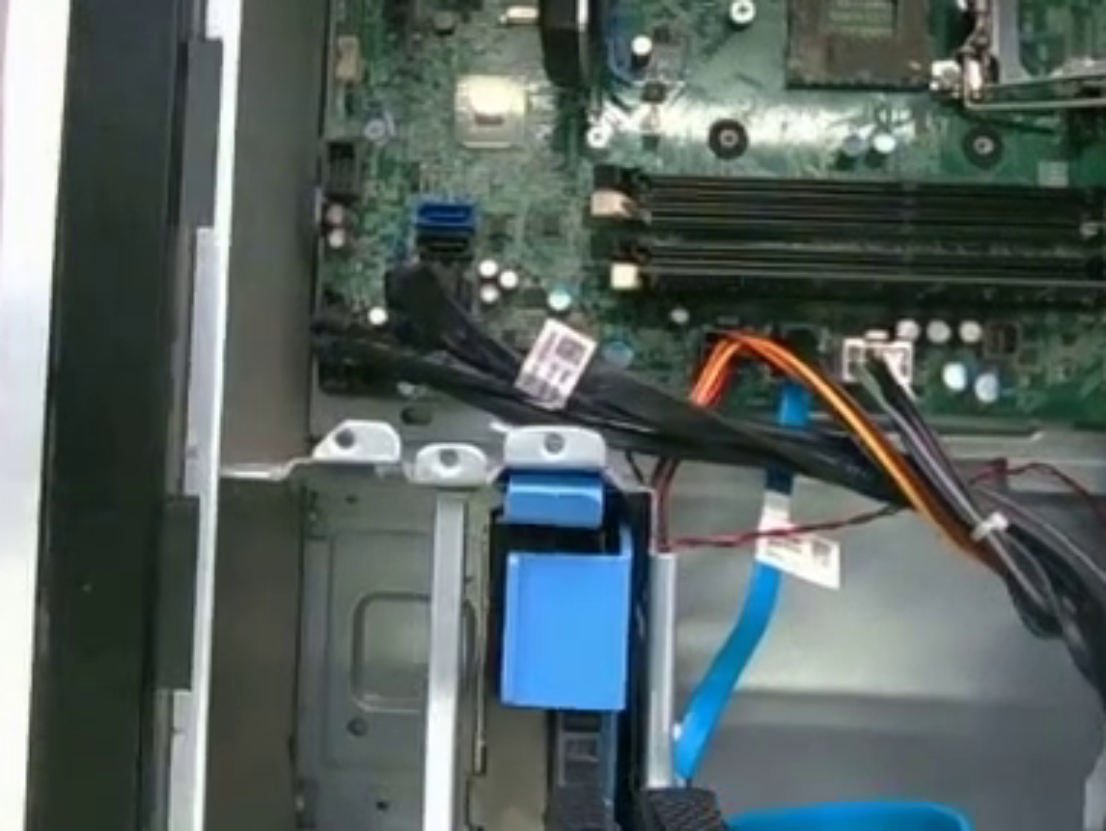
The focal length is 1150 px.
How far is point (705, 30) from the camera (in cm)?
34.3
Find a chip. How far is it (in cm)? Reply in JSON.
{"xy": [858, 1], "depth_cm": 34.1}
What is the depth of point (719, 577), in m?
0.35
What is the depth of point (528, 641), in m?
0.20
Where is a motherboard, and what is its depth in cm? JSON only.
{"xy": [670, 36], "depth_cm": 34.3}
